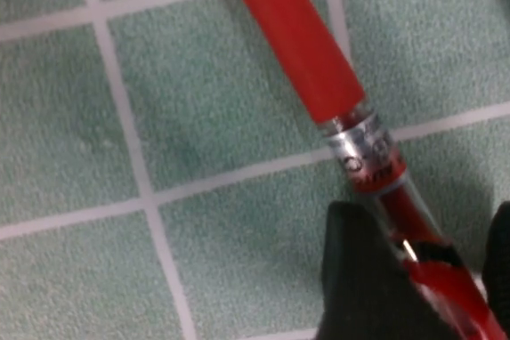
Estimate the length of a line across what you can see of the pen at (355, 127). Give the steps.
Physical span ≈ 1.1 cm
Opposite edges: (327, 144), (377, 114)
Span in pixels = √((377 - 327)² + (144 - 114)²) = 58 px
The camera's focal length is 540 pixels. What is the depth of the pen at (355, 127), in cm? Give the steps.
Depth = focal length · physical span / span in pixels = 540 · 1.1 / 58 = 10.2 cm
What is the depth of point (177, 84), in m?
0.10
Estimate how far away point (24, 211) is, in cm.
10.7
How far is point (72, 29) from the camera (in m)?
0.10
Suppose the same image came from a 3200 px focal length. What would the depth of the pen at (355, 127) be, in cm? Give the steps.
Depth = focal length · physical span / span in pixels = 3200 · 1.1 / 58 = 60.7 cm
